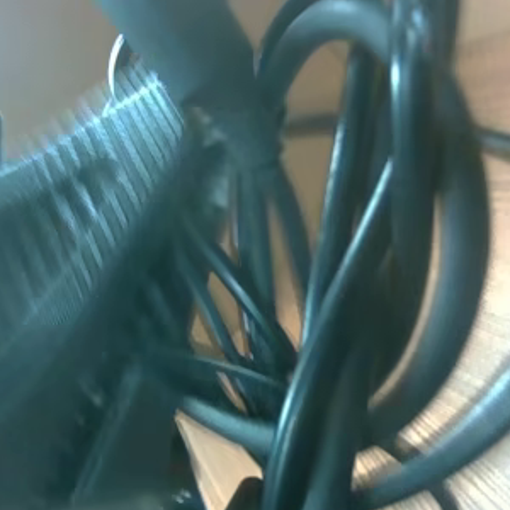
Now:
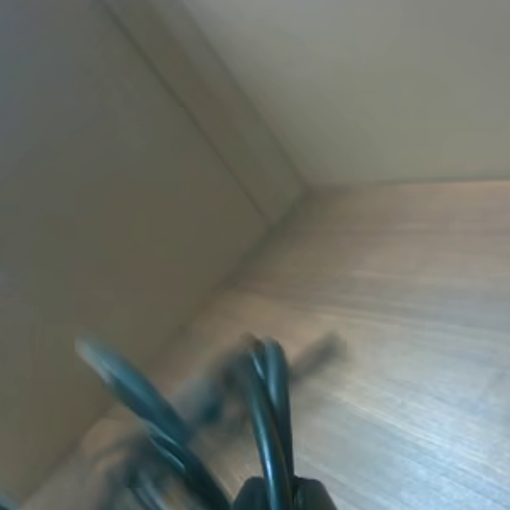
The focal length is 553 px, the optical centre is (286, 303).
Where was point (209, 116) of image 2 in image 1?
out of view
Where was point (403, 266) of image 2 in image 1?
out of view
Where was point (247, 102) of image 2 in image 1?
out of view
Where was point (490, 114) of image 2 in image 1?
out of view
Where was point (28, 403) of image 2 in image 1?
hidden
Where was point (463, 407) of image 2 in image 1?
out of view
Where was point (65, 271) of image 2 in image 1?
hidden
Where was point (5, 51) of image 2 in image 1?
out of view
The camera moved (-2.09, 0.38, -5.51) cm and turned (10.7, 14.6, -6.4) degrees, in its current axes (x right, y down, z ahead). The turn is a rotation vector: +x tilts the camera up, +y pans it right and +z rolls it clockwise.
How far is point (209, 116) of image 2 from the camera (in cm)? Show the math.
In image 1: out of view, so can't triangulate
Depth by eye ≈ 98.7 cm
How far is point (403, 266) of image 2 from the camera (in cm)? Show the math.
In image 1: out of view, so can't triangulate
Depth by eye ≈ 74.3 cm
